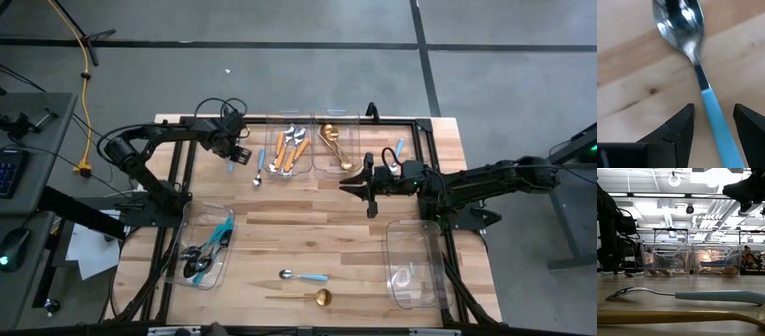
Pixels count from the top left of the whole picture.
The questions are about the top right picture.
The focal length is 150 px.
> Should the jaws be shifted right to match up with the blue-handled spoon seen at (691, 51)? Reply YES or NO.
NO.
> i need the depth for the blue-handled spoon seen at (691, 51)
Its depth is about 84 mm.
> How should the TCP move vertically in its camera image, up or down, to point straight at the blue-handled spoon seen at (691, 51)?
Move the hand up.
